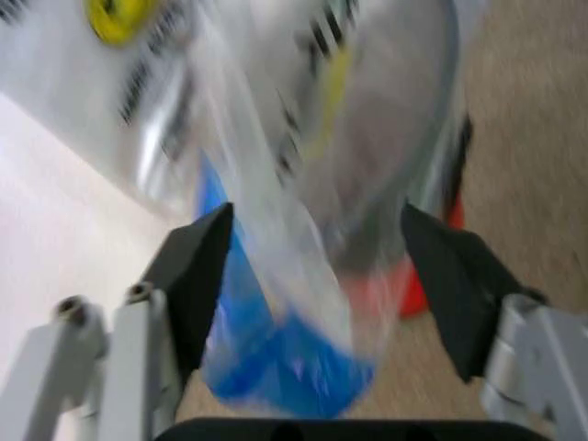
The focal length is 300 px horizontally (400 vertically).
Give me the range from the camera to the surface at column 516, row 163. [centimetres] 39.9
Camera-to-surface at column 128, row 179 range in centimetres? 39.5
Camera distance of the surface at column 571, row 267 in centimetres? 33.4
